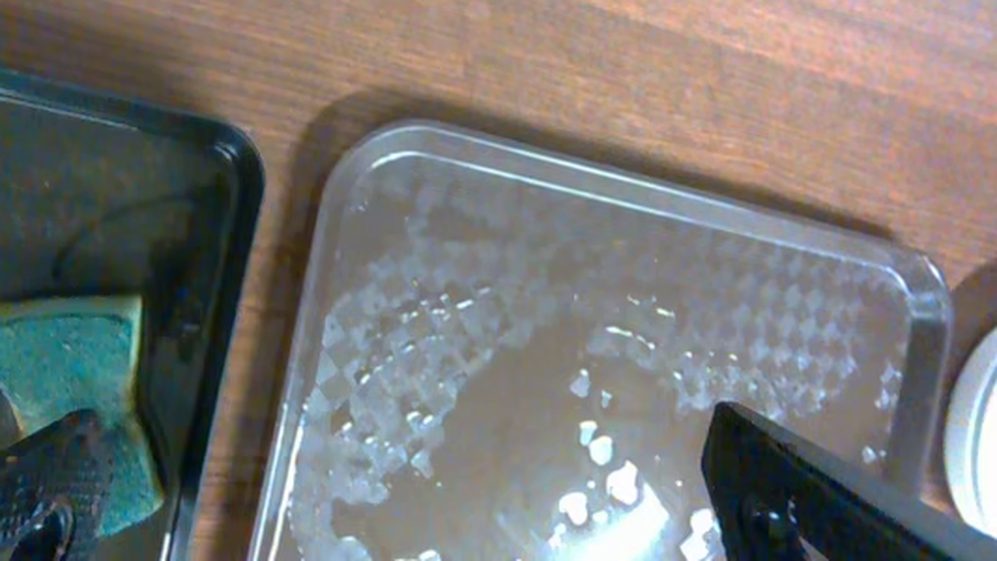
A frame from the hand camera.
(1) how far the green sponge from gripper fingers
[cm]
Solution: Something like 19.1 centimeters.
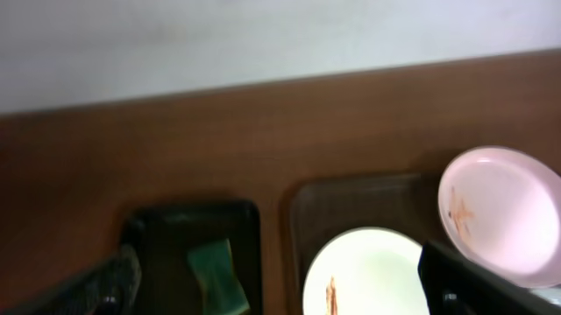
(2) how far the narrow black tray @ (168, 228) from gripper fingers
[cm]
Solution: Something like 37.4 centimeters.
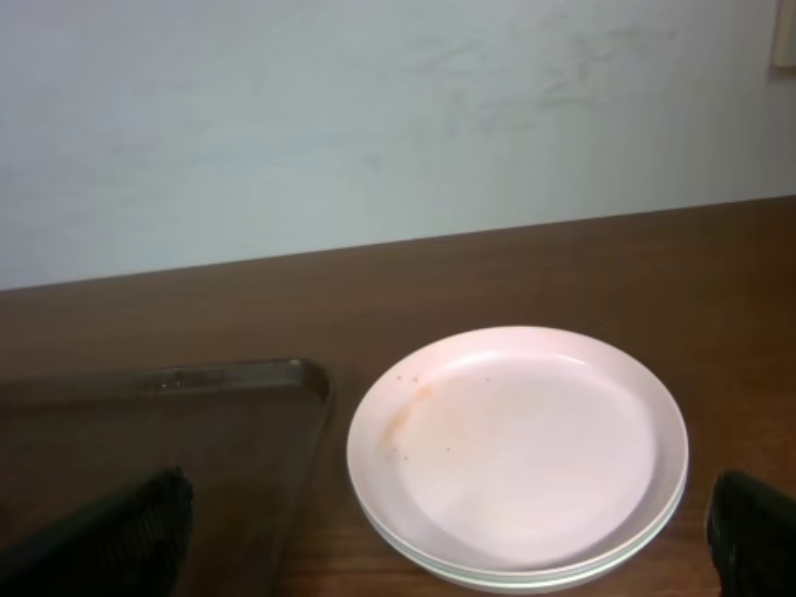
(3) how far the narrow black tray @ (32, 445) from gripper fingers
[cm]
Solution: Something like 42.4 centimeters.
